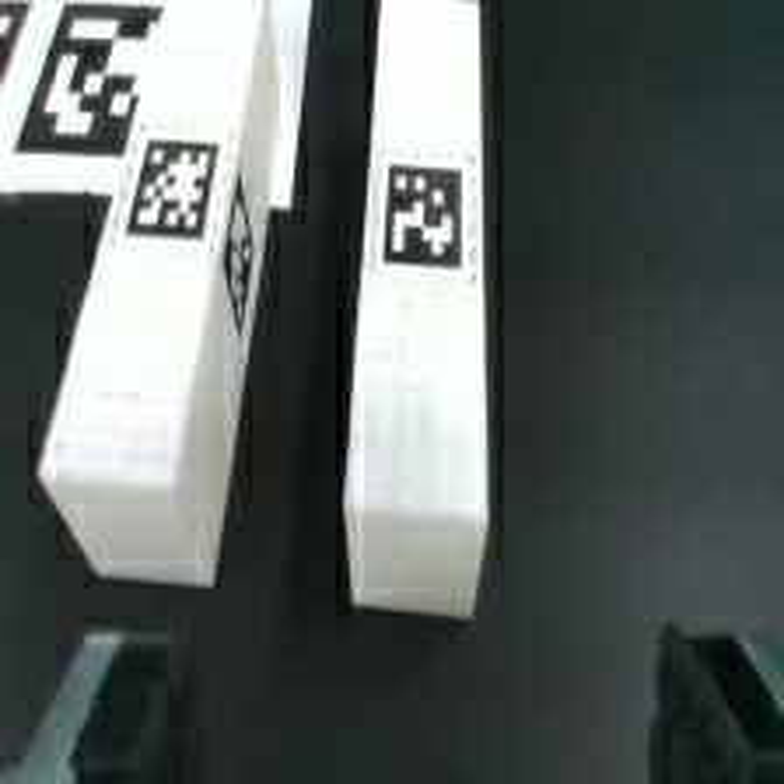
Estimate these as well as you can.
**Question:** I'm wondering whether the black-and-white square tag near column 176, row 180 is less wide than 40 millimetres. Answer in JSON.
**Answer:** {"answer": true}

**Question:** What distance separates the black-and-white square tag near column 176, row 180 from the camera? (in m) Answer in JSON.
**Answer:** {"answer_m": 0.148}

